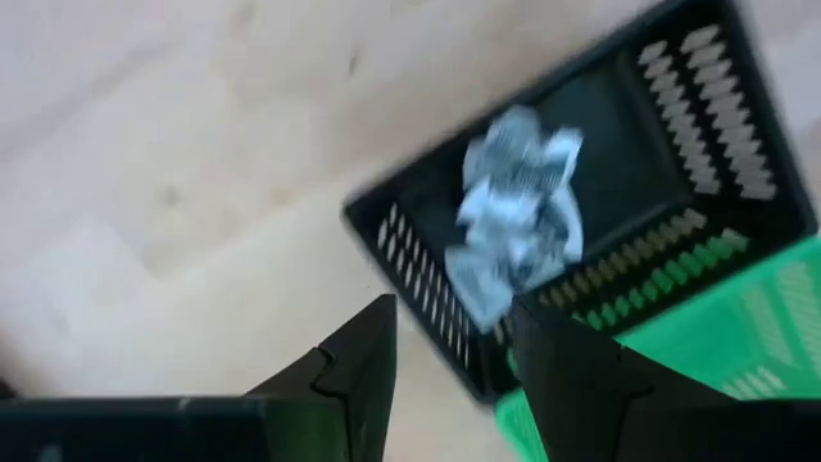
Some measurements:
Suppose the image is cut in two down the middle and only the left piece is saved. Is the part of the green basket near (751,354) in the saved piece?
no
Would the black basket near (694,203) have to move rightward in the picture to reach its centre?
no
